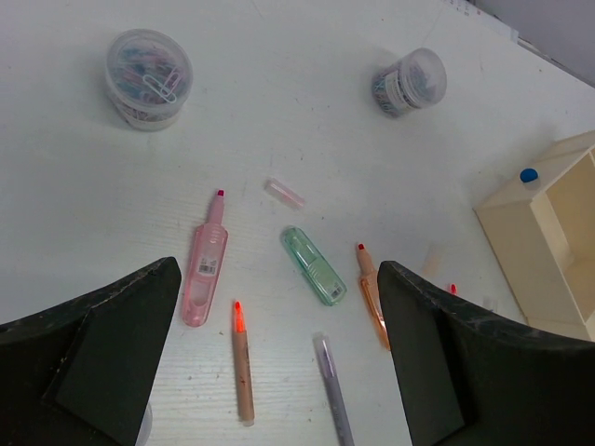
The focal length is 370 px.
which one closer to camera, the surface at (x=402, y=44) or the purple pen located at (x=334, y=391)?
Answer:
the purple pen located at (x=334, y=391)
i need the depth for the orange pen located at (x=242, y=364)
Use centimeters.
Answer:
31.1cm
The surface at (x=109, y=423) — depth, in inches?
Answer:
3.7in
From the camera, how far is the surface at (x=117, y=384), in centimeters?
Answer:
9.8cm
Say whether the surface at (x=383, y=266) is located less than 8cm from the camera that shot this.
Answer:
nope
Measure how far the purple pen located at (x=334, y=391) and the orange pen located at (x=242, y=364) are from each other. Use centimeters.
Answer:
10.0cm
